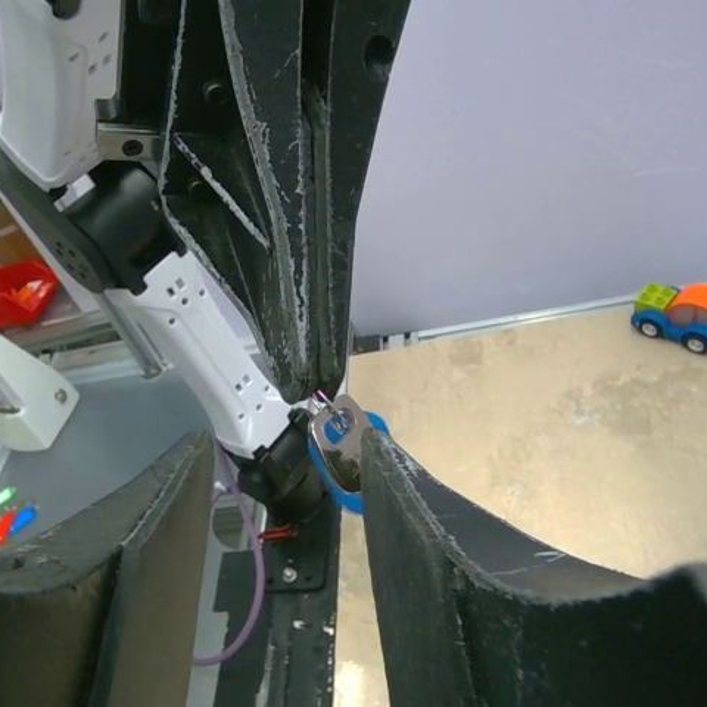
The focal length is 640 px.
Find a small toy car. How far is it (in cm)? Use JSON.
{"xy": [691, 315], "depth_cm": 65.9}
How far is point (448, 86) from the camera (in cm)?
66.1
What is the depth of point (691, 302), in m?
0.656
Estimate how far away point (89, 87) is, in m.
0.350
